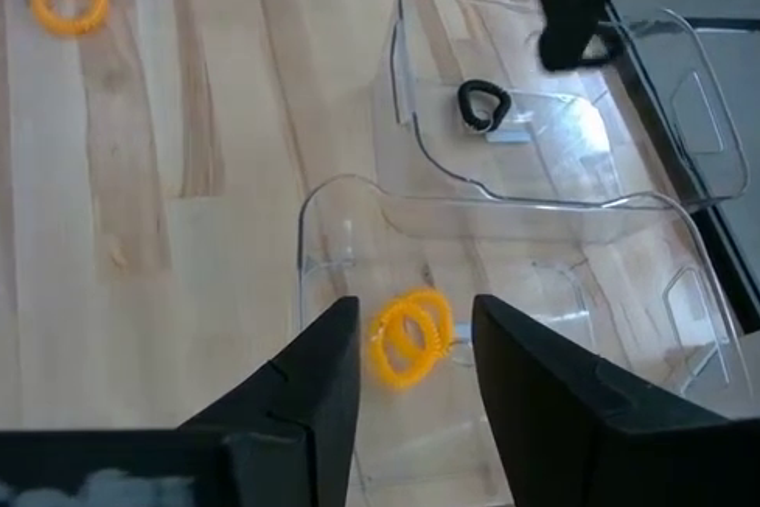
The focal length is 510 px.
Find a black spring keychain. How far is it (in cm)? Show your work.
Pixel: (482, 125)
Edges: (457, 91), (502, 118)
Size in pixels = √((502 − 457)² + (118 − 91)²) = 52 px
True size ≈ 4.6 cm
Depth = focal length × true size ÷ size in pixels = 510 × 4.6 ÷ 52 = 45.1 cm
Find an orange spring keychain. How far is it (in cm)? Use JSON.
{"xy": [64, 27], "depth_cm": 36.5}
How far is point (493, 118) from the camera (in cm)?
43.7
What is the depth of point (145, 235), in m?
0.329
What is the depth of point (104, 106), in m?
0.354
